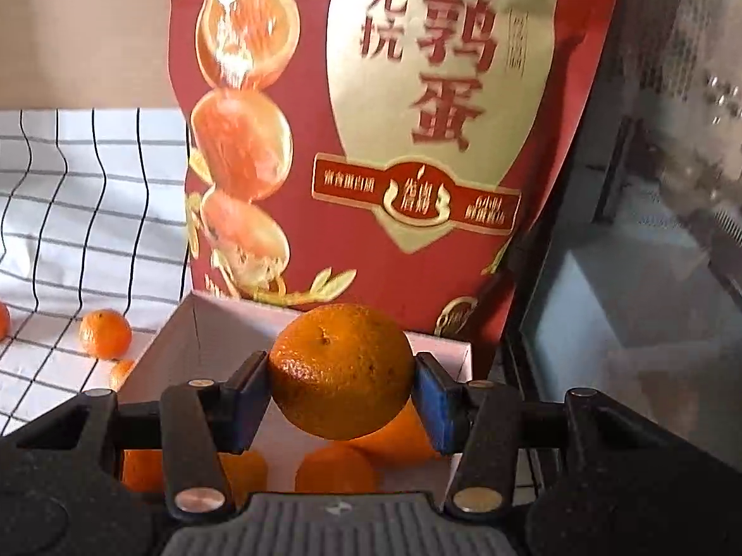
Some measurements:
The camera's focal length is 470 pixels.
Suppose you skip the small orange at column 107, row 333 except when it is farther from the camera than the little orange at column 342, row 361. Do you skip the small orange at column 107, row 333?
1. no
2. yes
1. no
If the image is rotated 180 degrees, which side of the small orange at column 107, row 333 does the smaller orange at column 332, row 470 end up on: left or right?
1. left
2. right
1. left
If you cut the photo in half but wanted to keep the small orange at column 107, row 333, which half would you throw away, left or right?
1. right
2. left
1. right
